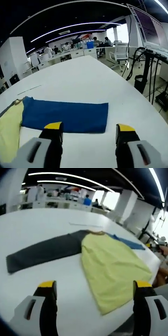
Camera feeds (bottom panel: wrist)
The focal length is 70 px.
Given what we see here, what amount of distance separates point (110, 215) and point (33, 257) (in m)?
2.828

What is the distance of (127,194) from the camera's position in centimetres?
273.0

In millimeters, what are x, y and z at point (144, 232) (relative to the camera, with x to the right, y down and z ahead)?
(816, -267, 744)

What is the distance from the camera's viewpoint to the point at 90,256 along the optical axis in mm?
264

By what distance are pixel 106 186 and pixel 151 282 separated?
20.607ft

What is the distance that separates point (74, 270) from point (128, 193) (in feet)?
16.031

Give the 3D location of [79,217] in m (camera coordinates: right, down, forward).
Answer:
(-0.050, -0.332, 0.667)

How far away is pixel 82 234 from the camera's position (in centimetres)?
39.8

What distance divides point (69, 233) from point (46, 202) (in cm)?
206.8

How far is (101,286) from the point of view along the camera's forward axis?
0.191m

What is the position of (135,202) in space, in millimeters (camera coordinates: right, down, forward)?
(3240, -3279, 3154)

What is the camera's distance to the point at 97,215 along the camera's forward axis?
0.986 meters

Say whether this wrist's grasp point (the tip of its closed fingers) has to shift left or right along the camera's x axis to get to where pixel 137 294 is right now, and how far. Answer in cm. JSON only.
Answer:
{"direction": "right", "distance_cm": 4.7}

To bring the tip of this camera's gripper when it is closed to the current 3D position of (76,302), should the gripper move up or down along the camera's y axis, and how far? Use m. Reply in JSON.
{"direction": "down", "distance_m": 0.070}

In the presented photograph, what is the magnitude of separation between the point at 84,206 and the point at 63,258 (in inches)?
95.55

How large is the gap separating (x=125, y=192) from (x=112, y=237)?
470.1cm

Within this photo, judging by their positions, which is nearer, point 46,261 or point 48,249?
point 46,261

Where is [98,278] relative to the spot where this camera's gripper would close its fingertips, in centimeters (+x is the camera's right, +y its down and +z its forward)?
(2.6, 3.1, 8.5)

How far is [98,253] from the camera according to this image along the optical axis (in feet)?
0.975

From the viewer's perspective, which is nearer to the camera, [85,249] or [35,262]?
[35,262]

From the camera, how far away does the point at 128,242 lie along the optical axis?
50.6 cm

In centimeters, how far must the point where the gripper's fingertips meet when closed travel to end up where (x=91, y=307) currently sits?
8.6

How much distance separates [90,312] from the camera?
130 mm

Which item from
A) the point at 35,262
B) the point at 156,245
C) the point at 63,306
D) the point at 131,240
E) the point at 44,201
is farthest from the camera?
the point at 44,201

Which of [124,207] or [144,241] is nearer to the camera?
[144,241]

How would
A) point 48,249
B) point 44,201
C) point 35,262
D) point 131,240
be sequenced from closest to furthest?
1. point 35,262
2. point 48,249
3. point 131,240
4. point 44,201

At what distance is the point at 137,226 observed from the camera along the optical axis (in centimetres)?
342.6
